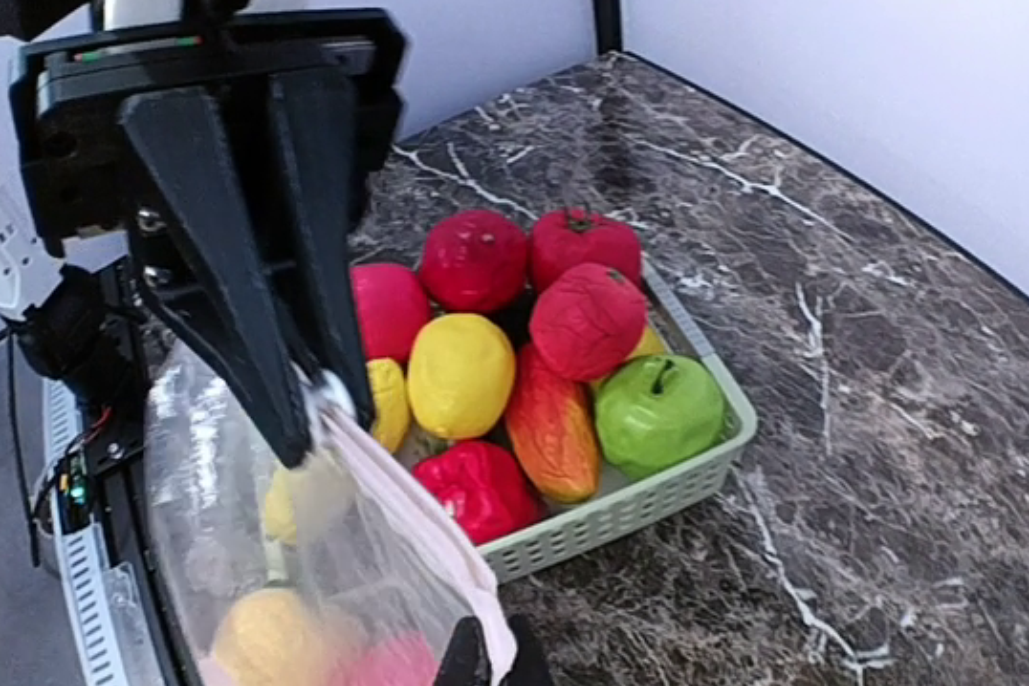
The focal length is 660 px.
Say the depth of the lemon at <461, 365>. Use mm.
367 millimetres or so.
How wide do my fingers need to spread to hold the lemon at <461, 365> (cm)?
It measures about 6.0 centimetres.
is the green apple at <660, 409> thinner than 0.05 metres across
No
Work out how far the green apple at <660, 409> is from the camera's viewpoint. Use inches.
Approximately 13.9 inches.
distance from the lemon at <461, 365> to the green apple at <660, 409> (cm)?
My estimate is 11.4 centimetres.
